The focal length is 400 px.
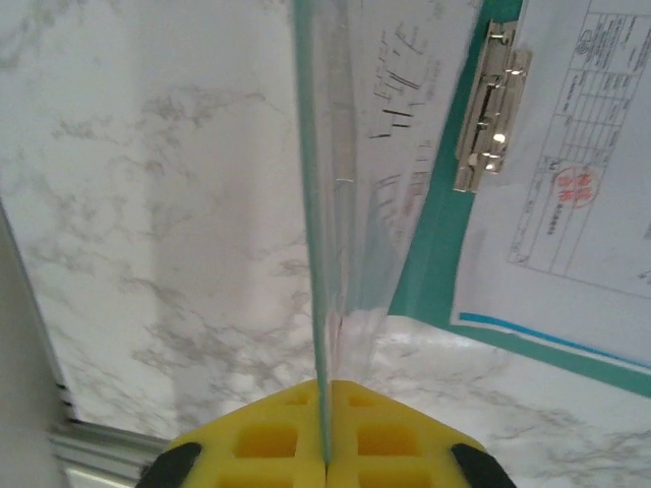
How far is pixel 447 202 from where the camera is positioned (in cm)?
26.9

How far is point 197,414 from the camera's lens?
0.45 meters

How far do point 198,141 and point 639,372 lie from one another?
14.25 inches

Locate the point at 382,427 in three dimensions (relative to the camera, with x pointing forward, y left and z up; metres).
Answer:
(0.070, -0.010, -0.032)

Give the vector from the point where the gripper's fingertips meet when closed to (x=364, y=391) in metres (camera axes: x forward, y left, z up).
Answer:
(-0.010, -0.008, 0.006)

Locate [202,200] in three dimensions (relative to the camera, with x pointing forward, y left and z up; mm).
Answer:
(360, 110, 42)

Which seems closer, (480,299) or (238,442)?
(238,442)

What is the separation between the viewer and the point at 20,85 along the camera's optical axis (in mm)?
425

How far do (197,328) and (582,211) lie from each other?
0.35 metres

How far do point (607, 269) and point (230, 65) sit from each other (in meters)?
0.30

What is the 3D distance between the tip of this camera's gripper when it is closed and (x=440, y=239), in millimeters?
205

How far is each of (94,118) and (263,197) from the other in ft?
0.68

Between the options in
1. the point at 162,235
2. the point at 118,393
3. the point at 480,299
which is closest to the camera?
the point at 480,299

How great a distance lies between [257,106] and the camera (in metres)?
0.31

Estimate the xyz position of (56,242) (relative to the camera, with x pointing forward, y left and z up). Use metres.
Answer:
(0.474, 0.321, 0.006)

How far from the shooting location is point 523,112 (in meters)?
0.23

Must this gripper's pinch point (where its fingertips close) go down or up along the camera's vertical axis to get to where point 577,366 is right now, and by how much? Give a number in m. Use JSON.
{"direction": "down", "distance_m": 0.043}

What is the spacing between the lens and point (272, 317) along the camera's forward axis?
363 millimetres

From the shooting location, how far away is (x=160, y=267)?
0.41 metres

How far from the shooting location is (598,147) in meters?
0.22

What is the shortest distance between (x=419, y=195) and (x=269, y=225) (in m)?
0.13

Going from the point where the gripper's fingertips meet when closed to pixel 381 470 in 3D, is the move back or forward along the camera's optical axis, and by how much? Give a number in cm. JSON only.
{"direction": "back", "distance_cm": 3.5}

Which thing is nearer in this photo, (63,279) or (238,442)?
(238,442)

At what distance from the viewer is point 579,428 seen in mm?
273

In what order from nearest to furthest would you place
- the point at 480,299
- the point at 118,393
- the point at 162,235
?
the point at 480,299 < the point at 162,235 < the point at 118,393

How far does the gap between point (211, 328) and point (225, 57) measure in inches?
9.84
